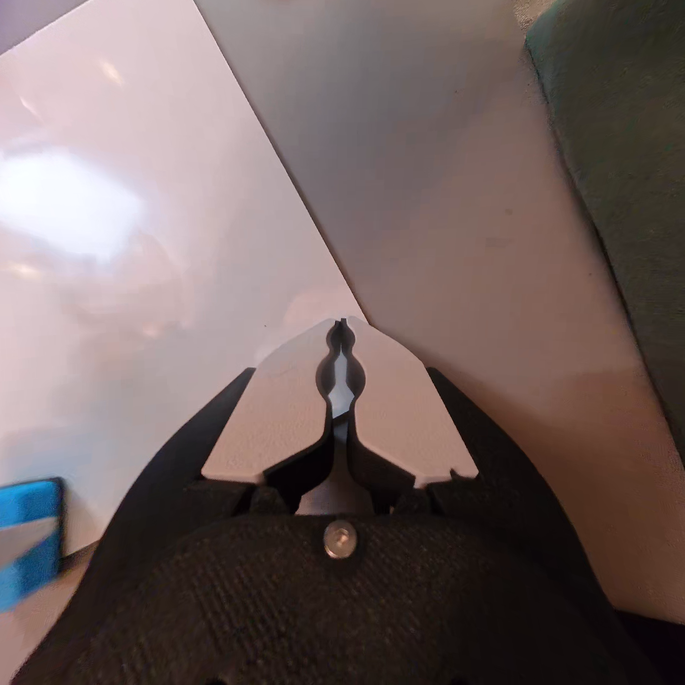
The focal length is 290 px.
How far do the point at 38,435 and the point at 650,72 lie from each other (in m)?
0.339

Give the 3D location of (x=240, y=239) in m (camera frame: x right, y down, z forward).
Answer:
(-0.057, -0.058, 0.162)

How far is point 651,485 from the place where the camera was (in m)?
0.124

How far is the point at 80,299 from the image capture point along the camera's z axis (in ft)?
0.551

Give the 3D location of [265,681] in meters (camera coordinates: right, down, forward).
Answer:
(-0.010, 0.043, 0.036)

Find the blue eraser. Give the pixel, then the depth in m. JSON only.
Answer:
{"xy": [29, 533], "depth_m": 0.124}

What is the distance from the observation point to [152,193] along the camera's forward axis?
0.564 feet

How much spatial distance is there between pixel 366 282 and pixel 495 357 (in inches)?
2.90

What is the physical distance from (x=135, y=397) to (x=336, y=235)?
0.141 m

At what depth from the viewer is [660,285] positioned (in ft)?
0.394

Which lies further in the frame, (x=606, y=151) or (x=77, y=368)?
(x=77, y=368)

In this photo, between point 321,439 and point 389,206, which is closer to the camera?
point 321,439

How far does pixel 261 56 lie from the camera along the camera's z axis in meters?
0.177

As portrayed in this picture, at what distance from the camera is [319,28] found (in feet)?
0.573

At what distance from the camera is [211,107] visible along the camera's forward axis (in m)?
0.175

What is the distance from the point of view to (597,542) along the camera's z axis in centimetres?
12.4

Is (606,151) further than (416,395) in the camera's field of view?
Yes

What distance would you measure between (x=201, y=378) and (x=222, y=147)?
0.136 metres
